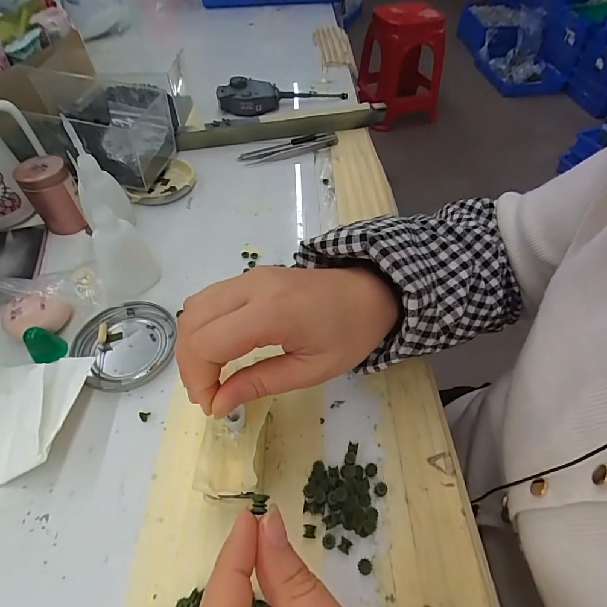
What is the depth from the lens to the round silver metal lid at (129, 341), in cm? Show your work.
Edges: (70, 346), (174, 346)
Physical size across the line of sight ≈ 8.3 cm
Apparent size = 174 - 70 = 104 px
Focal length ≈ 380 px
Distance from the camera = focal length × physical size / apparent size = 380 × 8.3 / 104 = 30.3 cm
